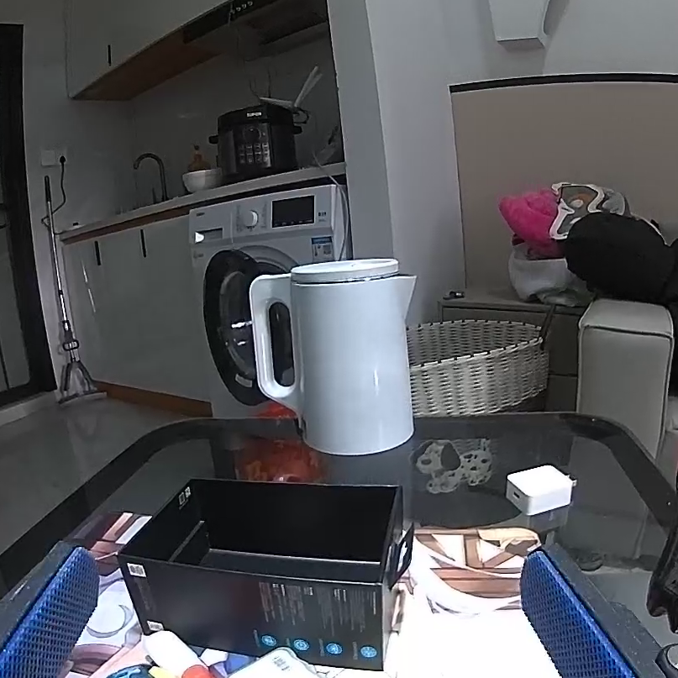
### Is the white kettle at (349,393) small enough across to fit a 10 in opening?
Yes.

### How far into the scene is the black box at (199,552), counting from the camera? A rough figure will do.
Its depth is about 42 cm.

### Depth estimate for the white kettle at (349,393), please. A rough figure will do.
About 60 cm.

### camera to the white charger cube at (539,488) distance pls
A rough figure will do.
45 cm from the camera.

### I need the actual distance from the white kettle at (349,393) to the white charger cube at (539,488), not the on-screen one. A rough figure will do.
Straight line: 25 cm.

